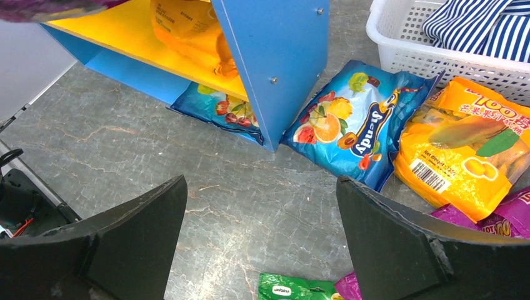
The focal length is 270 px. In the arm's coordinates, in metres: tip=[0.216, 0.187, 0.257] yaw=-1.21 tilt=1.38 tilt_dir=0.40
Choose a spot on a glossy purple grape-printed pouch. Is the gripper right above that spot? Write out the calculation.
Glossy purple grape-printed pouch: at (507, 223)
Where the gripper would land: (296, 247)
Error right in the picture ≈ 0.232 m
Error up in the picture ≈ 0.013 m
Picture right, in the arm's axes = (cos(yaw), sin(yaw)) = (cos(-1.21), sin(-1.21)) = (0.353, -0.936)
Picture up, in the arm's axes = (-sin(yaw), cos(yaw)) = (0.936, 0.353)
Move = error right * picture right + error up * picture up = 0.232 * (0.353, -0.936) + 0.013 * (0.936, 0.353) = (0.094, -0.213) m
Goal = tip + move = (0.216, 0.187) + (0.094, -0.213) = (0.310, -0.026) m
Length of the move = sqrt(0.094^2 + (-0.213)^2) = 0.233 m
Lined up (within 0.02 m)? 0.233 >= 0.02, so no
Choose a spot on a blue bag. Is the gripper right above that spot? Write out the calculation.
Blue bag: at (343, 134)
Where the gripper would land: (296, 247)
Error right in the picture ≈ 0.076 m
Error up in the picture ≈ 0.143 m
Picture right, in the arm's axes = (cos(yaw), sin(yaw)) = (cos(-1.21), sin(-1.21)) = (0.353, -0.936)
Picture up, in the arm's axes = (-sin(yaw), cos(yaw)) = (0.936, 0.353)
Move = error right * picture right + error up * picture up = 0.076 * (0.353, -0.936) + 0.143 * (0.936, 0.353) = (0.161, -0.021) m
Goal = tip + move = (0.216, 0.187) + (0.161, -0.021) = (0.377, 0.166) m
Length of the move = sqrt(0.161^2 + (-0.021)^2) = 0.162 m
Lined up (within 0.02 m)? 0.162 >= 0.02, so no
